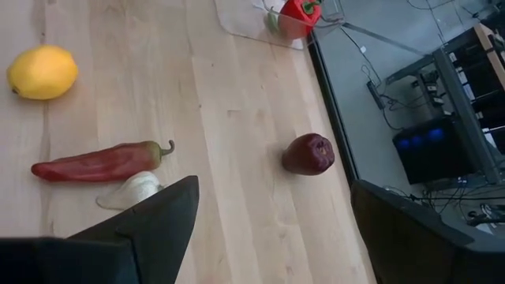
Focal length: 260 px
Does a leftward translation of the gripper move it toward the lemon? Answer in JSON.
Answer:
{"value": true}
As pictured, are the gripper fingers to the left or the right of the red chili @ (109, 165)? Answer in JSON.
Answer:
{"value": "right"}
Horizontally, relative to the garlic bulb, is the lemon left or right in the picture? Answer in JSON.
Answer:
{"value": "left"}
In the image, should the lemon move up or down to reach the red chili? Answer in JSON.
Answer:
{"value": "down"}
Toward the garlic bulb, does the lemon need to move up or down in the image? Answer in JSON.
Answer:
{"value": "down"}
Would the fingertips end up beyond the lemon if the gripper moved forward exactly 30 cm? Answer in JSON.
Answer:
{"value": true}
